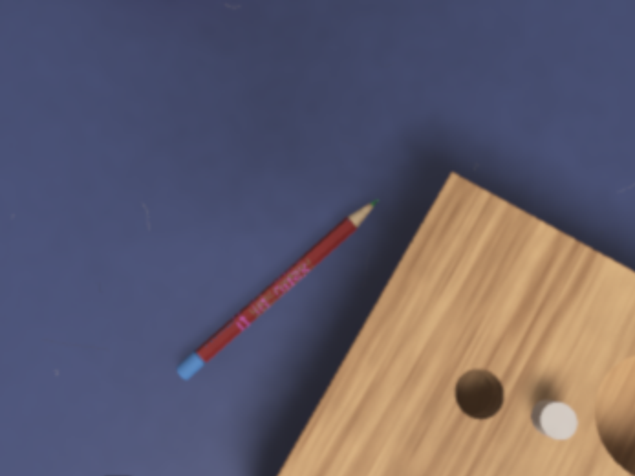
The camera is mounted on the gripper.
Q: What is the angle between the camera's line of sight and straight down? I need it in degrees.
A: roughly 9°
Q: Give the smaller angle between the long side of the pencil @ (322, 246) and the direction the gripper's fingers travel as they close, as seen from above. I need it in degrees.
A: roughly 42°
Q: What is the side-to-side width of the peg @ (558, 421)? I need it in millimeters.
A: roughly 13mm
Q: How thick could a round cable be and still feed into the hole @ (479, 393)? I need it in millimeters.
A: roughly 20mm
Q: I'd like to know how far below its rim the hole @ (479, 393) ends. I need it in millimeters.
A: roughly 26mm
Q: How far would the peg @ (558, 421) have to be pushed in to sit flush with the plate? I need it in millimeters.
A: roughly 15mm
